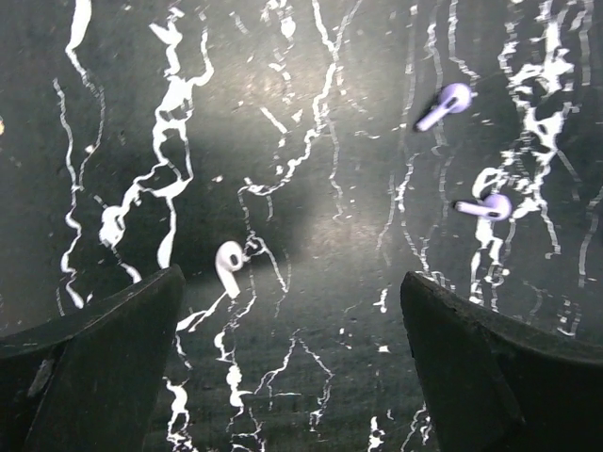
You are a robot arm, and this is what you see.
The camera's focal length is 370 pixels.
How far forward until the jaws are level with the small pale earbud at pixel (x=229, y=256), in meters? 0.035 m ahead.
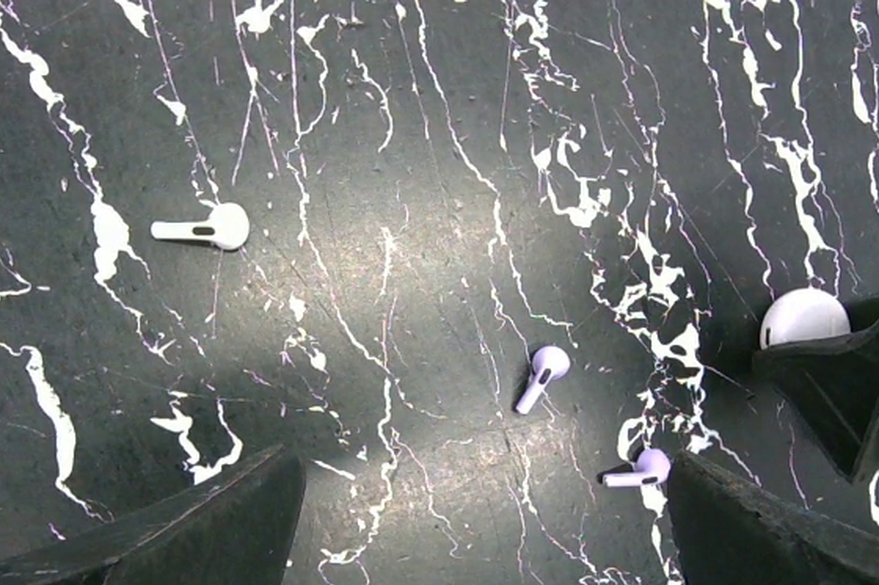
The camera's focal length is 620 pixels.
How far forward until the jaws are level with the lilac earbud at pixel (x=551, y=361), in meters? 0.096 m ahead.
